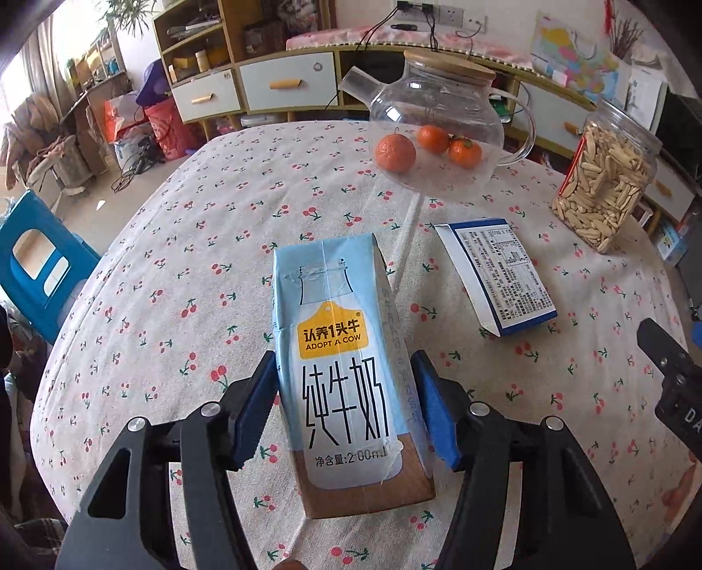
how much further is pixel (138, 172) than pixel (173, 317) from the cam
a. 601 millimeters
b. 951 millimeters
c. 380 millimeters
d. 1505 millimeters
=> b
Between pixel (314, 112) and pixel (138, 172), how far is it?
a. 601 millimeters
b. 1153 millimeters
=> b
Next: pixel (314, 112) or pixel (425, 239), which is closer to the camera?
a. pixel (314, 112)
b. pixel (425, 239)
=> b
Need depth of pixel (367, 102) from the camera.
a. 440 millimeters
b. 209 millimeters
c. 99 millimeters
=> b
